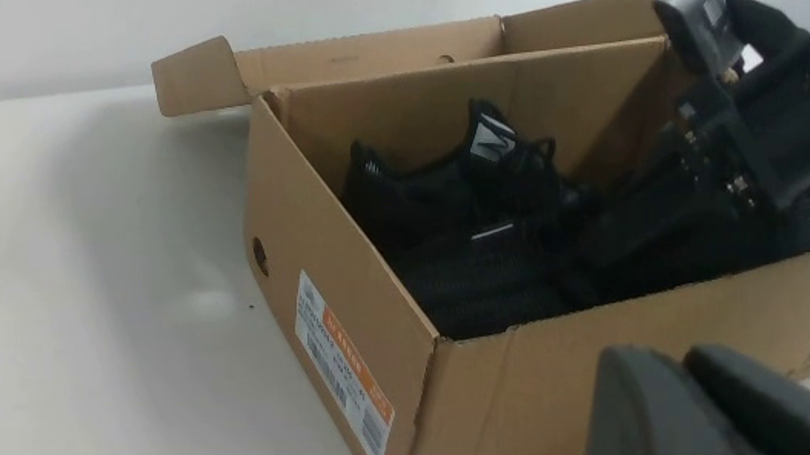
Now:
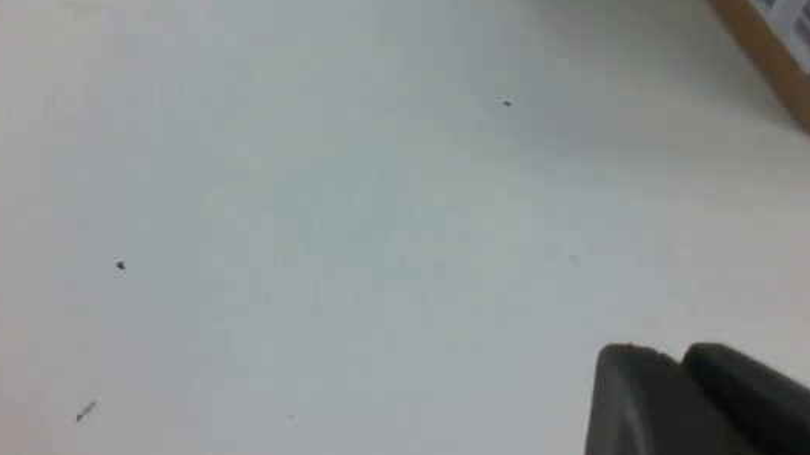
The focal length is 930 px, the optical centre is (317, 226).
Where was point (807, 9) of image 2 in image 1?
[366, 423]
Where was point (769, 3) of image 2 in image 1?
[343, 403]
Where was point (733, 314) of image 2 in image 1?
out of view
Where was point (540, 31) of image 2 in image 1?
out of view
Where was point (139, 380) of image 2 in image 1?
out of view
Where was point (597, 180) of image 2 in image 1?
out of view
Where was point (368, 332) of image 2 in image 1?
out of view
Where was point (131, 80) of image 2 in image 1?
out of view
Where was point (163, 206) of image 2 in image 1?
out of view
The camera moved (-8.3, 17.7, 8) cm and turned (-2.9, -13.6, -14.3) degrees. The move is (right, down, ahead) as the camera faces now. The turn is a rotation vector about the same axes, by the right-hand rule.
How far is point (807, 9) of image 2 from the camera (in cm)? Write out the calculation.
Match in image 1: (366, 423)
Lens distortion: small
Without the rotation = (366, 423) rotated by (2.9, 13.6, 14.3) degrees = (544, 415)
Shift in y = 415 - 9 = 406 px
Pixels from centre = 415 - 226 = 189 px
Depth = (focal length * move down - pixels from centre * move ahead) / shift = (930 * 17.7 - 189 * 8) / 406 = (16461 - 1512) / 406 = 14949 / 406 = 36.8 cm
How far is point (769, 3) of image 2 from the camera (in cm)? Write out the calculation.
Match in image 1: (343, 403)
Lens distortion: small
Without the rotation = (343, 403) rotated by (2.9, 13.6, 14.3) degrees = (526, 388)
Shift in y = 388 - 3 = 385 px
Pixels from centre = 388 - 226 = 162 px
Depth = (focal length * move down - pixels from centre * move ahead) / shift = (930 * 17.7 - 162 * 8) / 385 = (16461 - 1296) / 385 = 15165 / 385 = 39.4 cm
